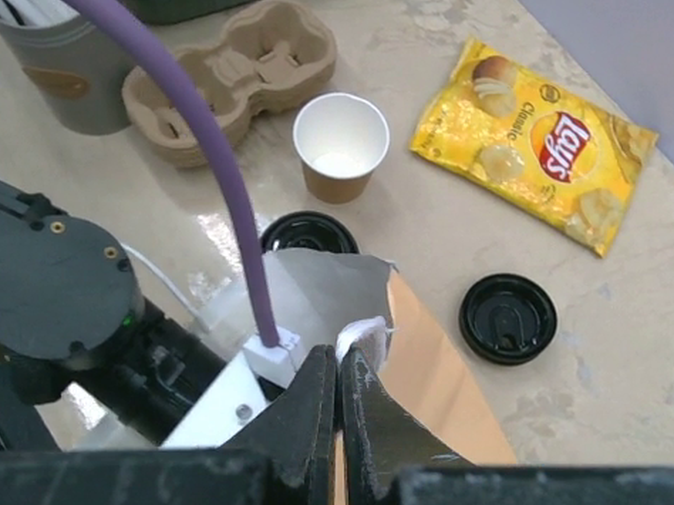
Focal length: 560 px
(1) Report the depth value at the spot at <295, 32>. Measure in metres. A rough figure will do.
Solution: The depth is 0.60 metres.
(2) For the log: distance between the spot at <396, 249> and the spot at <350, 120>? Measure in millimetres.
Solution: Around 137 millimetres.
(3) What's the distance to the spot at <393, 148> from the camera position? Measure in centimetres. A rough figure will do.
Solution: 62 centimetres, roughly.
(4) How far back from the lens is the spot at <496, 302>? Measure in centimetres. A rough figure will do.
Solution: Approximately 55 centimetres.
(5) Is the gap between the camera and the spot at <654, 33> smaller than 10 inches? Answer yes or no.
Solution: no
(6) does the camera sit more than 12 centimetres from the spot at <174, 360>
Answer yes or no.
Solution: yes
